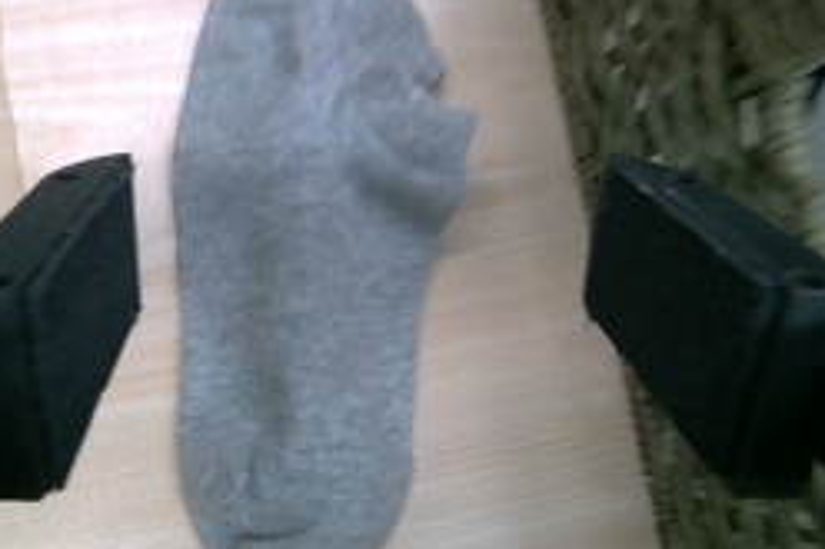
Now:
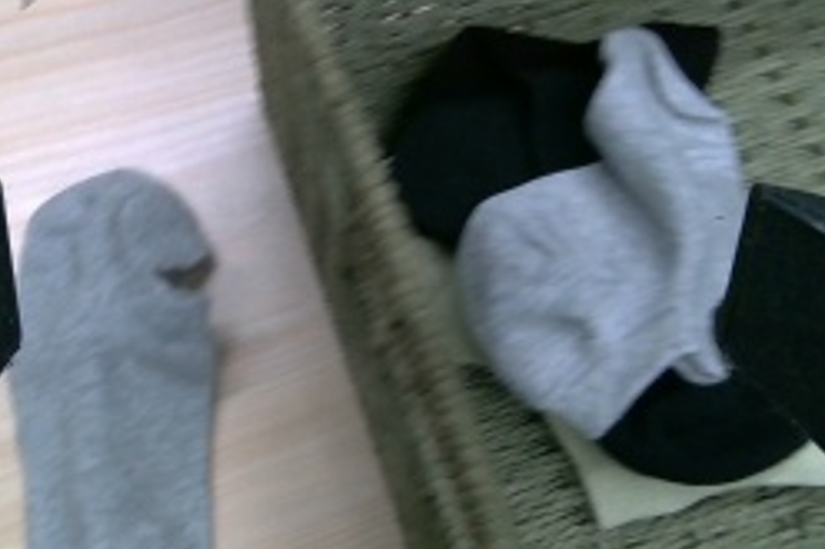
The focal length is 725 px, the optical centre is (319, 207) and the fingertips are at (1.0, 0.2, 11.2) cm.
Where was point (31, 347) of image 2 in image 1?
[216, 152]
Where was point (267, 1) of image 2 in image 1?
out of view
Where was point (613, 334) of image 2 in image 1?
out of view
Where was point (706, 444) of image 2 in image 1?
out of view
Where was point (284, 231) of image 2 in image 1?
[532, 63]
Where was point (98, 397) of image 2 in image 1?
[313, 224]
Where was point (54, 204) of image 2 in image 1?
out of view
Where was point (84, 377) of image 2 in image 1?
[296, 196]
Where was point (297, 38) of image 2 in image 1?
out of view
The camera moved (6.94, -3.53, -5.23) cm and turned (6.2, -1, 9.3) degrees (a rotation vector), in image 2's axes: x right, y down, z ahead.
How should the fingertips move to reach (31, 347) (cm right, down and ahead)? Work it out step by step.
In image 1: (216, 152)
Lens distortion: small
Corrected for the turn = (216, 152) rotated by (-6.2, 1, -9.3) degrees = (228, 247)
Disparity in x = 228 - 31 = 197 px
Pixels from centre = 228 - 319 = -91 px
Depth = (focal length * move right - pixels from centre * move ahead) / disparity = (725 * 6.94 - (-91) * (-5.23)) / 197 = (5031.5 - 475.93) / 197 = 4555.57 / 197 = 23.1 cm
Right of the camera = (x - centre x) * depth / focal length = (31 - 319) * 23.1 / 725 = -9.2 cm
Down from the camera = (y - centre y) * depth / focal length = (347 - 207) * 23.1 / 725 = 4.5 cm
From the fingertips = (right, down, depth) - fingertips = (-9.2, 4.5, 23.1) - (1.0, 0.2, 11.2) = (-10.2, 4.3, 11.9) cm
Between the fingers? no
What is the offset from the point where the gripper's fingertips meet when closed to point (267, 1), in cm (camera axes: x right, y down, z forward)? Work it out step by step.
In image 1: out of view, so can't triangulate
Estimated depth: about 17.4 cm
Right of the camera = (x - centre x) * depth / focal length = (267 - 319) * 17.4 / 725 = -1.2 cm
Down from the camera = (y - centre y) * depth / focal length = (1 - 207) * 17.4 / 725 = -4.9 cm
From the fingertips = (right, down, depth) - fingertips = (-1.2, -4.9, 17.4) - (1.0, 0.2, 11.2) = (-2.2, -5.1, 6.2) cm
Between the fingers? no
